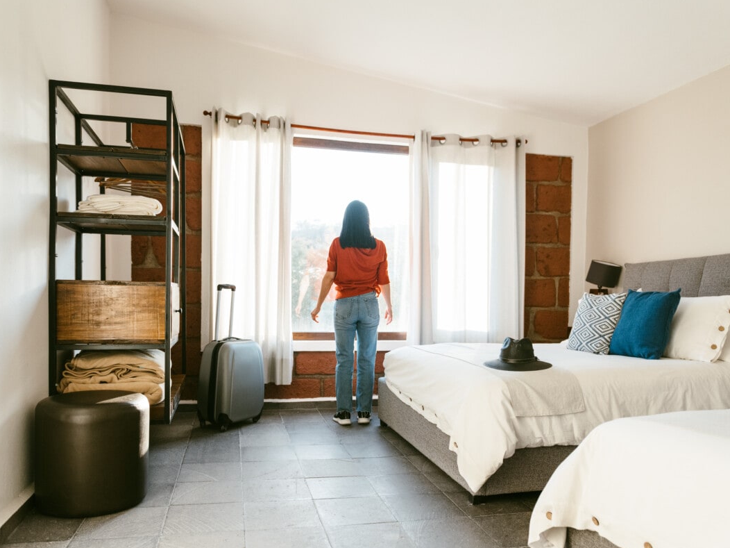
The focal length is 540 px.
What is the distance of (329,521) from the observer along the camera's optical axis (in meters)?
2.17

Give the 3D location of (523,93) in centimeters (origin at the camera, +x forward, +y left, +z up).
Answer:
(430, -124, 141)

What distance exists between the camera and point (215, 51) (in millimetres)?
4119

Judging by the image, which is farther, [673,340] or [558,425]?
[673,340]

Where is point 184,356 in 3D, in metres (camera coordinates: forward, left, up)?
(3.83, 1.28, -0.58)

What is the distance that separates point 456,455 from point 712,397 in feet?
4.22

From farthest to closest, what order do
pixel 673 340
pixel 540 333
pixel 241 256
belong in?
pixel 540 333 → pixel 241 256 → pixel 673 340

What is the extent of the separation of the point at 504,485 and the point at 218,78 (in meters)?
3.43

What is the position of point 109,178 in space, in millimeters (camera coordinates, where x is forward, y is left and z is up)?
(3271, 1547, 576)

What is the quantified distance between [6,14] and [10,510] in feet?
6.12

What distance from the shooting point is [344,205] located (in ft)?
14.7

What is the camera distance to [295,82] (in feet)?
13.9

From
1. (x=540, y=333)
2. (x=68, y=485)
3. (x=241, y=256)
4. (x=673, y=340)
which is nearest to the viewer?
(x=68, y=485)

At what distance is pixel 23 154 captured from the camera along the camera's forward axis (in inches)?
86.1

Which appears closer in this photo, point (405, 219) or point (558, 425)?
point (558, 425)

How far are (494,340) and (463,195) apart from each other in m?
1.22

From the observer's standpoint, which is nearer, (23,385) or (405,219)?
(23,385)

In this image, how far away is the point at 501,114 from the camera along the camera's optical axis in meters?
4.69

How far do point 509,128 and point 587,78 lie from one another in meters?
0.89

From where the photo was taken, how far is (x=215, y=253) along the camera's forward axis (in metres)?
3.97

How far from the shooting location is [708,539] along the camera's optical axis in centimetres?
123

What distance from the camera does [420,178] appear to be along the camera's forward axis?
174 inches

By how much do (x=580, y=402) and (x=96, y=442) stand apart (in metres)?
2.03
